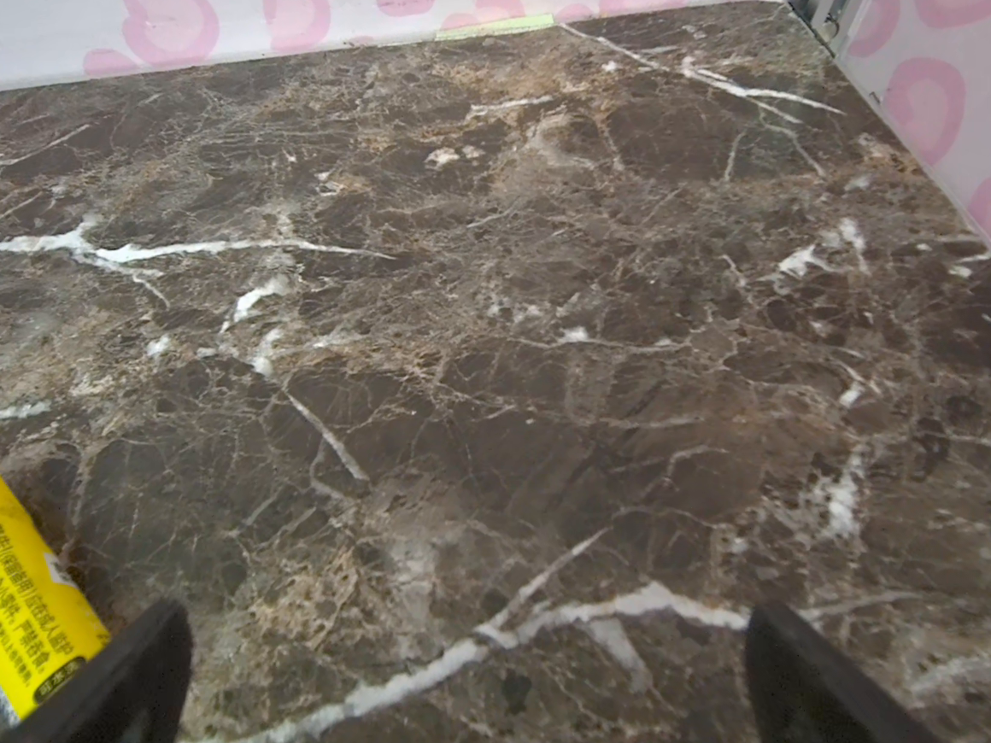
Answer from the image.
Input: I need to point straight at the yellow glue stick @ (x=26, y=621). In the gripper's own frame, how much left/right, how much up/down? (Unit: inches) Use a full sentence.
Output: The sideways and vertical offset from the gripper's axis to the yellow glue stick @ (x=26, y=621) is 4.4in to the left and 1.8in down.
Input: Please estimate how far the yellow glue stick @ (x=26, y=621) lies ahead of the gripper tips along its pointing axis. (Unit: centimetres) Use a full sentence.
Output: The along-axis distance from the fingertips to the yellow glue stick @ (x=26, y=621) works out to 3.5cm.
